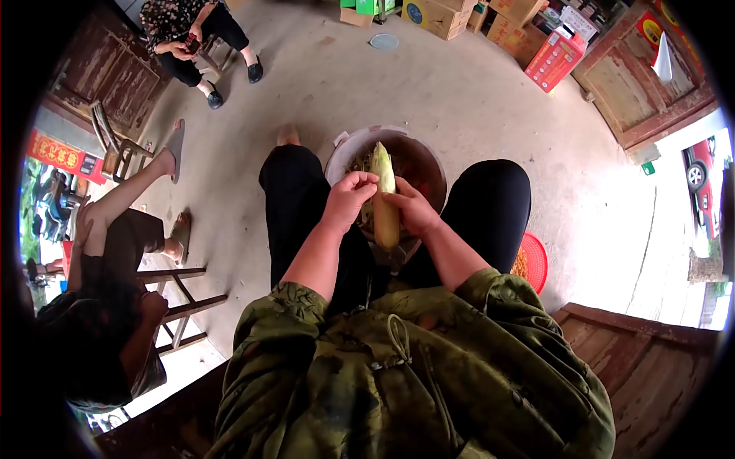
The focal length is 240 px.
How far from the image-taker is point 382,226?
482 mm

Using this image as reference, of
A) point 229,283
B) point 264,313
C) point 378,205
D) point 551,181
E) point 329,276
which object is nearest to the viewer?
point 264,313

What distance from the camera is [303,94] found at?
3.188ft

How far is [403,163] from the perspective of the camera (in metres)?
0.72

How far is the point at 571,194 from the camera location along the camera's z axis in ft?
3.27

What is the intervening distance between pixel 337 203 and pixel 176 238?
1014mm

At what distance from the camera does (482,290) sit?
32.7 cm

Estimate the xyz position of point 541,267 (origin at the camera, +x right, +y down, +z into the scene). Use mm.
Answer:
(675, 188, 815)

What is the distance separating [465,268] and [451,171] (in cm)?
63.4

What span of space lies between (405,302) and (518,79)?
4.814ft

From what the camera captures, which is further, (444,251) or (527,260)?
(527,260)

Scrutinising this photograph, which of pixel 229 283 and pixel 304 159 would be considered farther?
pixel 229 283

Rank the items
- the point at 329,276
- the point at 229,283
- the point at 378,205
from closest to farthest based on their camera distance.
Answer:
1. the point at 329,276
2. the point at 378,205
3. the point at 229,283

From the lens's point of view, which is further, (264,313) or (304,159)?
(304,159)

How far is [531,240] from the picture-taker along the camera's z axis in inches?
33.20

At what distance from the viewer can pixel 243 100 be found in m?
0.98

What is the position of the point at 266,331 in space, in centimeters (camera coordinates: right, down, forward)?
(-15.6, 14.9, 27.0)

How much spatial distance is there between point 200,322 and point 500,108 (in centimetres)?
187.1

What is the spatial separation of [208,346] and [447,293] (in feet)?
3.84

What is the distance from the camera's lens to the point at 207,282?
2.844 feet

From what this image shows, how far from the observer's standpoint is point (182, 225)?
864 mm

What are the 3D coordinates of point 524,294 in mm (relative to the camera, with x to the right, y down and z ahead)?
(249, 124, 339)

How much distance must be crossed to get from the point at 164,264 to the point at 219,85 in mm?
1063
